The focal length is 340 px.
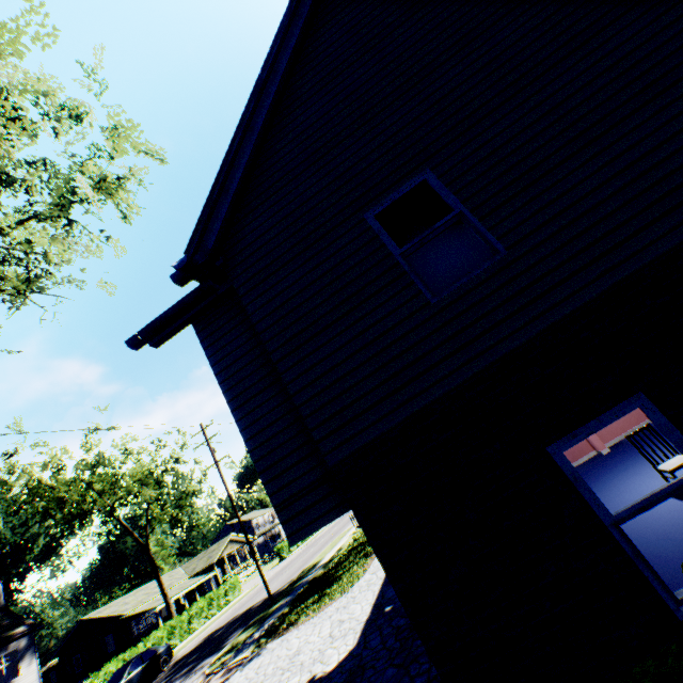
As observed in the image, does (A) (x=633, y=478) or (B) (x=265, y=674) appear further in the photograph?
(B) (x=265, y=674)

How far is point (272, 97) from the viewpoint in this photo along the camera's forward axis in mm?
5094

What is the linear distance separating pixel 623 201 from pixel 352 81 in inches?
161

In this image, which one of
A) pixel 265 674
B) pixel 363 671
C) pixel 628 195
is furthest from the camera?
pixel 265 674

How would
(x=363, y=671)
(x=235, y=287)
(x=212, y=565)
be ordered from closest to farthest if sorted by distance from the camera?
(x=235, y=287), (x=363, y=671), (x=212, y=565)

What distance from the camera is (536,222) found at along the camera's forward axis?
3959 mm

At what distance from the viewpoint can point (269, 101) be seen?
5.09 metres

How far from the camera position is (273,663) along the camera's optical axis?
10.9 m

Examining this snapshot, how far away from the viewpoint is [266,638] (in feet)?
46.3

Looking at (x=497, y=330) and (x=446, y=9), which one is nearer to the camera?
(x=497, y=330)

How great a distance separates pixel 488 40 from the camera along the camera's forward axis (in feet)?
15.5

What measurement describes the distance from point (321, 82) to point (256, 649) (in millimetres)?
18348

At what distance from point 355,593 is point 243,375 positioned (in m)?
11.7

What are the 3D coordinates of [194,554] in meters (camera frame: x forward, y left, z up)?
(79.06, 33.97, -49.29)

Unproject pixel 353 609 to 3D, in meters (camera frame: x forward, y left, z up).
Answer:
(11.16, -0.40, -8.77)

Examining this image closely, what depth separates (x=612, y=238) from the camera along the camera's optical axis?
3688mm

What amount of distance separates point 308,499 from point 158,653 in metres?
26.1

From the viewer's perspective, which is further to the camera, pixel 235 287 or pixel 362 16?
pixel 362 16

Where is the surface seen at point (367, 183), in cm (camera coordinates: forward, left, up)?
(475, -36, 220)

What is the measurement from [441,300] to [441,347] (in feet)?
1.88

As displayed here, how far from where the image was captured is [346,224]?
4.69 metres

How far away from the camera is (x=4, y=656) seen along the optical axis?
2611cm

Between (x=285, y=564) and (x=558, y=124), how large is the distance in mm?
44668
